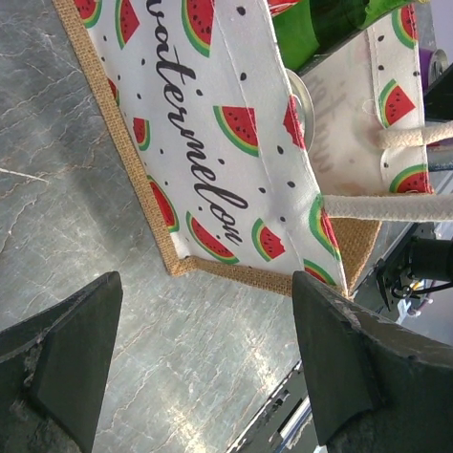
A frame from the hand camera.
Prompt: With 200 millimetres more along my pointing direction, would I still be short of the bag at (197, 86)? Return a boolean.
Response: False

